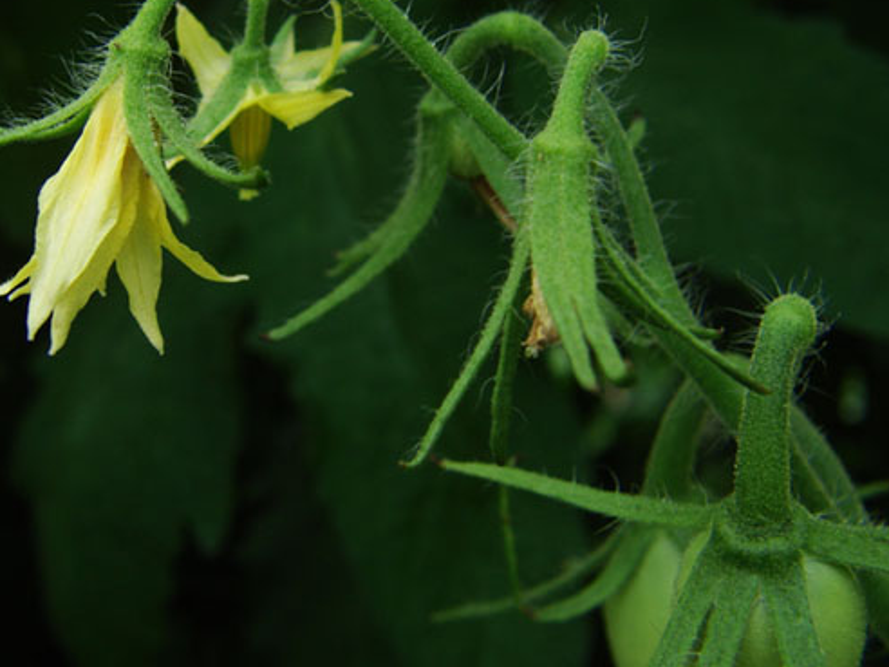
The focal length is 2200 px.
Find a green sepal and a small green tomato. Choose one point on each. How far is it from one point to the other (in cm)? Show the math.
Green sepal: at (570, 219), depth ≈ 12.1 cm
Small green tomato: at (757, 642), depth ≈ 12.8 cm
Gap across the image ≈ 2.7 cm
Depth gap = 12.8 − 12.1 = 0.7 cm
Distance = √(gap across the image² + depth gap²) = √(2.7² + 0.7²) = 2.8 cm
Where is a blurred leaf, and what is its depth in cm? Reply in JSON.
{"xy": [129, 479], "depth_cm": 18.4}
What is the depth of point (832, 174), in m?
0.17
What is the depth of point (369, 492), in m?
0.17
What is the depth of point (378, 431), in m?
0.17
